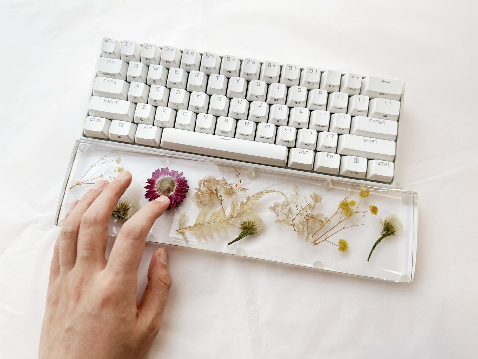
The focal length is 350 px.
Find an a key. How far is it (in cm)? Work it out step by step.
Position in the image: (224, 147)
Endpoints: (161, 137), (286, 157)
Span in the image = √((286 - 161)² + (157 - 137)²) = 127 px
Physical span ≈ 11.5 cm
Depth = focal length × physical span / span in the image = 350 × 11.5 / 127 = 31.7 cm
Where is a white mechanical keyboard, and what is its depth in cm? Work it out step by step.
Position in the image: (245, 109)
Endpoints: (93, 87), (396, 133)
Span in the image = √((396 - 93)² + (133 - 87)²) = 306 px
Physical span ≈ 28.3 cm
Depth = focal length × physical span / span in the image = 350 × 28.3 / 306 = 32.4 cm
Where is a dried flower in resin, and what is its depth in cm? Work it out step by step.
Position in the image: (387, 230)
Endpoints: (367, 261), (397, 217)
Span in the image = √((397 - 367)² + (261 - 217)²) = 53 px
Physical span ≈ 4.9 cm
Depth = focal length × physical span / span in the image = 350 × 4.9 / 53 = 32.4 cm
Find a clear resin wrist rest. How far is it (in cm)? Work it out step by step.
Position in the image: (262, 211)
Endpoints: (67, 174), (414, 242)
Span in the image = √((414 - 67)² + (242 - 174)²) = 354 px
Physical span ≈ 32.9 cm
Depth = focal length × physical span / span in the image = 350 × 32.9 / 354 = 32.5 cm
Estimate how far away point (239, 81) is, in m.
0.330
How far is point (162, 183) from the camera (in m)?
0.328
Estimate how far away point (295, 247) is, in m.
0.326
